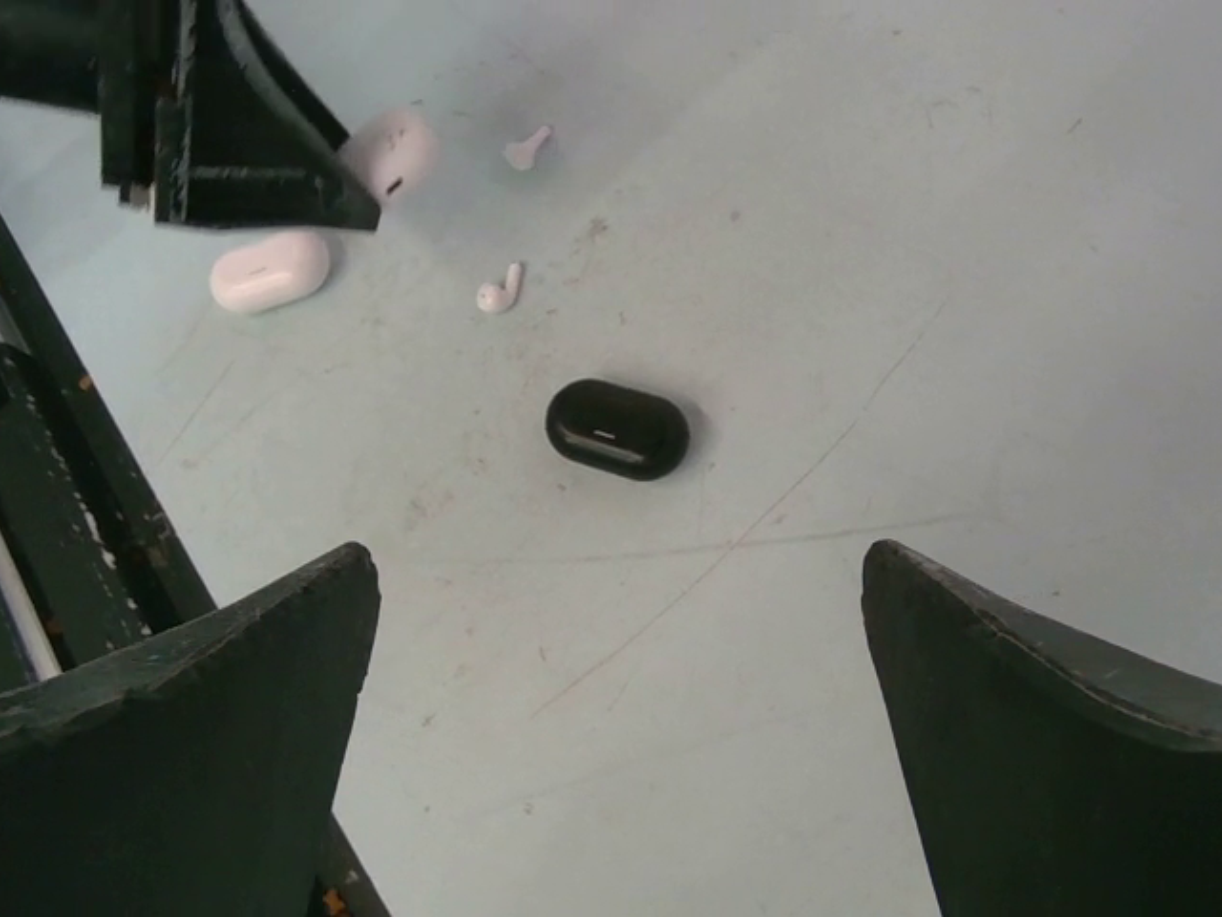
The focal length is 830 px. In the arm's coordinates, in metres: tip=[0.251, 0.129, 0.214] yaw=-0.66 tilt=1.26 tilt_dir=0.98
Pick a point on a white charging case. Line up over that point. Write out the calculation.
White charging case: pixel (272, 272)
Spot straight below the gripper: (722, 683)
Offset right in the picture ≈ -0.226 m
Offset up in the picture ≈ 0.213 m
Picture right, in the arm's axes = (cos(yaw), sin(yaw)) = (cos(-0.66), sin(-0.66)) = (0.790, -0.613)
Picture up, in the arm's axes = (-sin(yaw), cos(yaw)) = (0.613, 0.790)
Move = offset right · picture right + offset up · picture up = -0.226 · (0.790, -0.613) + 0.213 · (0.613, 0.790) = (-0.048, 0.307) m
Goal = tip + move = (0.251, 0.129) + (-0.048, 0.307) = (0.203, 0.436) m
Distance to move = √((-0.048)² + 0.307²) = 0.311 m
Lined up already (within 0.02 m)? 0.311 ≥ 0.02, so no
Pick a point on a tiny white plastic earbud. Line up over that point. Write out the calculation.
Tiny white plastic earbud: pixel (520, 151)
Spot straight below the gripper: (722, 683)
Offset right in the picture ≈ -0.094 m
Offset up in the picture ≈ 0.275 m
Picture right, in the arm's axes = (cos(yaw), sin(yaw)) = (cos(-0.66), sin(-0.66)) = (0.790, -0.613)
Picture up, in the arm's axes = (-sin(yaw), cos(yaw)) = (0.613, 0.790)
Move = offset right · picture right + offset up · picture up = -0.094 · (0.790, -0.613) + 0.275 · (0.613, 0.790) = (0.094, 0.275) m
Goal = tip + move = (0.251, 0.129) + (0.094, 0.275) = (0.345, 0.404) m
Distance to move = √(0.094² + 0.275²) = 0.291 m
Lined up already (within 0.02 m)? 0.291 ≥ 0.02, so no
